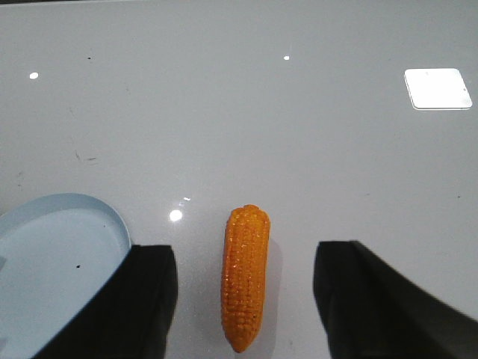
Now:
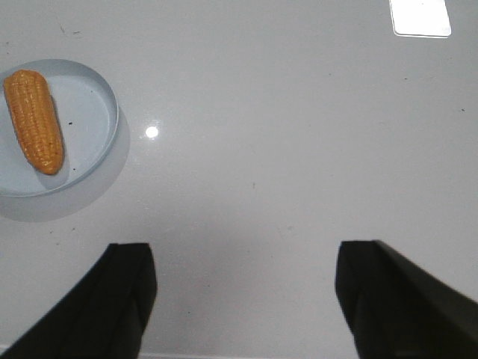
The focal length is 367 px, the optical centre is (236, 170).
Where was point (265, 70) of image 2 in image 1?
[292, 191]
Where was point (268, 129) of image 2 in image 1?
[302, 264]
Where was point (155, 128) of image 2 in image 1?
hidden
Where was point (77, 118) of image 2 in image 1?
[86, 259]
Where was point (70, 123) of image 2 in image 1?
[78, 266]
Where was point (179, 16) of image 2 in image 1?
[197, 135]
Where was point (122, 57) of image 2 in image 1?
[137, 185]
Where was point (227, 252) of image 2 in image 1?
out of view
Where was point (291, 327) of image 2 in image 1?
out of view
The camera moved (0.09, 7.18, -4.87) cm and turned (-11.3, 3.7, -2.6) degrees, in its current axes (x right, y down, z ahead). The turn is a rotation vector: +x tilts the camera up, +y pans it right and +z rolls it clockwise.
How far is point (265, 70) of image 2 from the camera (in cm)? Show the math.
In image 1: (292, 191)
Lens distortion: small
Corrected for the turn = (292, 191) rotated by (11.3, -3.7, 2.6) degrees = (269, 120)
Parallax in y = 120 - 70 = 50 px
Pixels from centre = 120 - 170 = -50 px
Depth = (focal length * move down - pixels from centre * move ahead) / parallax = (367 * 7.18 - (-50) * (-4.87)) / 50 = (2635.06 - 243.5) / 50 = 2391.56 / 50 = 47.8 cm
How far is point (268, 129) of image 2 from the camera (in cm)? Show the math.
In image 1: (302, 264)
Lens distortion: small
Corrected for the turn = (302, 264) rotated by (11.3, -3.7, 2.6) degrees = (274, 191)
Parallax in y = 191 - 129 = 62 px
Pixels from centre = 191 - 170 = 21 px
Depth = (focal length * move down - pixels from centre * move ahead) / parallax = (367 * 7.18 - 21 * (-4.87)) / 62 = (2635.06 - (-102.27)) / 62 = 2737.33 / 62 = 44.2 cm
